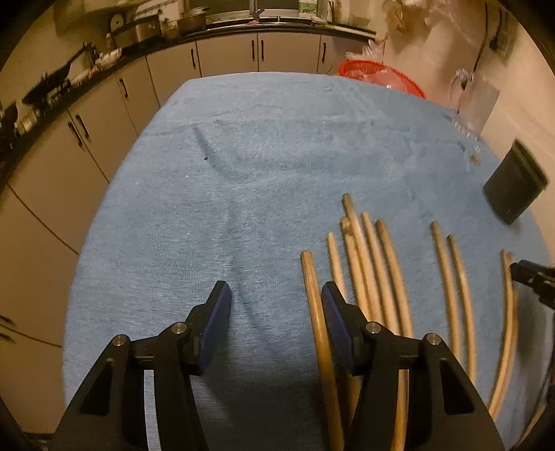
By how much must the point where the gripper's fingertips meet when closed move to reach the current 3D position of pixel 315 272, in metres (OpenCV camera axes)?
(0.025, -0.009, 0.001)

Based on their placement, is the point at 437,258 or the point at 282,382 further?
the point at 437,258

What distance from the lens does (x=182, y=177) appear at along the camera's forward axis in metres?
0.174

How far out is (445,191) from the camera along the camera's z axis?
180mm

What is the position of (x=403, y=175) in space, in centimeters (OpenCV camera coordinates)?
(13.0, -5.8, 18.6)

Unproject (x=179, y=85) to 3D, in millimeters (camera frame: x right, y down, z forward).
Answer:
(-635, -956, 1046)

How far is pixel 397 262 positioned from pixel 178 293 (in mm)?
150

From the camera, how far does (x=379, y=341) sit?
6.6cm

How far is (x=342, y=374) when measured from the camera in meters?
0.098

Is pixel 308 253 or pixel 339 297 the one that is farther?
pixel 308 253

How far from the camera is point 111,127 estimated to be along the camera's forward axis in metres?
0.716

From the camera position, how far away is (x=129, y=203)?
0.158 meters

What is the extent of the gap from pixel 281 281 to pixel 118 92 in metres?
1.238

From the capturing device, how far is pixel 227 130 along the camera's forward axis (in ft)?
0.701

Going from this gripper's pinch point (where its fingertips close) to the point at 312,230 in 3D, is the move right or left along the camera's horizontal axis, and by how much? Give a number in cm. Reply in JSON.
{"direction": "right", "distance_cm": 2.5}

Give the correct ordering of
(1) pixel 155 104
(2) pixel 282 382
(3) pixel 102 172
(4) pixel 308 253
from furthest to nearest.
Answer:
(1) pixel 155 104, (3) pixel 102 172, (4) pixel 308 253, (2) pixel 282 382

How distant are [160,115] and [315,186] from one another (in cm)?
25.5

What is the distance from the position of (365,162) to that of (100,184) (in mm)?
1038

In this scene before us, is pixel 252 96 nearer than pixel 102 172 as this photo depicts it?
Yes

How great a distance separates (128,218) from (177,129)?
0.132 meters

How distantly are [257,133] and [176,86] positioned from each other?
1352mm

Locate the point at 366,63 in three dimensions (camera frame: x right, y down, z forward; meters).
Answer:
(0.349, -0.649, 0.579)

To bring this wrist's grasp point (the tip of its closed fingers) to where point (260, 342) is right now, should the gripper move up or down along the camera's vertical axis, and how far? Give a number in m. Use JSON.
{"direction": "down", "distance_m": 0.028}

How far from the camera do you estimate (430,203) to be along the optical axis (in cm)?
16.9

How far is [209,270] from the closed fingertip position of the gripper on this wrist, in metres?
0.044

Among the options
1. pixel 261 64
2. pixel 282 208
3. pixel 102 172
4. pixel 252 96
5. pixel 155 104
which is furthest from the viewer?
pixel 155 104

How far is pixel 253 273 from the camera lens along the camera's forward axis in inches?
5.15
